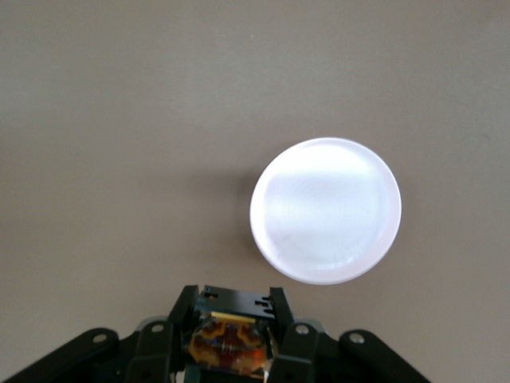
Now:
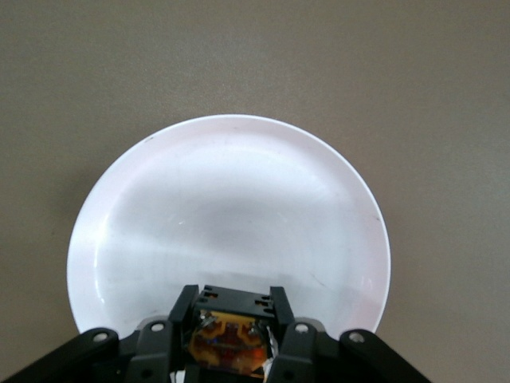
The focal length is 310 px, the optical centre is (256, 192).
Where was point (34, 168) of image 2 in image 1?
[223, 180]
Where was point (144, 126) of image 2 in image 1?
[268, 151]
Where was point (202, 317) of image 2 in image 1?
moved
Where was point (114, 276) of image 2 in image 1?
[267, 223]
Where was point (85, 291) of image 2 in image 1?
[257, 231]
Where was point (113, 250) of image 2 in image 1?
[265, 211]
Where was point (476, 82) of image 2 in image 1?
[434, 91]
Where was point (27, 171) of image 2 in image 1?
[220, 182]
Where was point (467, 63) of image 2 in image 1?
[427, 83]
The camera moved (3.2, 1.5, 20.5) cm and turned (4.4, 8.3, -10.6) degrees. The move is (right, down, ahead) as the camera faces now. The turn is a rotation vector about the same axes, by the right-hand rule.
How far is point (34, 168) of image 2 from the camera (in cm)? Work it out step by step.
In image 1: (223, 180)
Lens distortion: small
Without the rotation = (223, 180) rotated by (-4.4, -8.3, 10.6) degrees = (177, 193)
Disparity in x = 177 − 34 = 143 px
Pixels from centre = 177 − 256 = -79 px
Depth = (focal length × move right − pixels from centre × move ahead) ÷ disparity = (310 × 3.2 − (-79) × 20.5) ÷ 143 = (992 − (-1619.5)) ÷ 143 = 2611.5 ÷ 143 = 18.3 cm
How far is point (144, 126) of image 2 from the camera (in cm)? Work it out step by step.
In image 1: (268, 151)
Lens distortion: small
Without the rotation = (268, 151) rotated by (-4.4, -8.3, 10.6) degrees = (228, 174)
Disparity in x = 228 − 144 = 84 px
Pixels from centre = 228 − 256 = -28 px
Depth = (focal length × move right − pixels from centre × move ahead) ÷ disparity = (310 × 3.2 − (-28) × 20.5) ÷ 84 = (992 − (-574)) ÷ 84 = 1566 ÷ 84 = 18.6 cm
